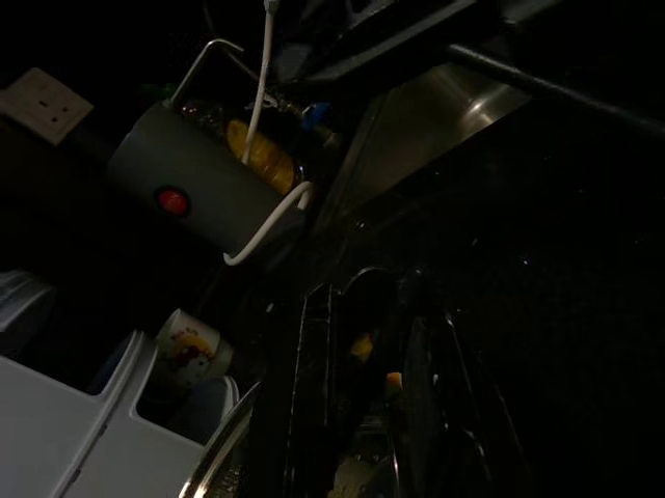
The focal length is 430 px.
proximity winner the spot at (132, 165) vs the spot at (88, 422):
the spot at (88, 422)
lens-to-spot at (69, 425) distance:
11 inches
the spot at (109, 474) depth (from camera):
11 inches
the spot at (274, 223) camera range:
21 inches
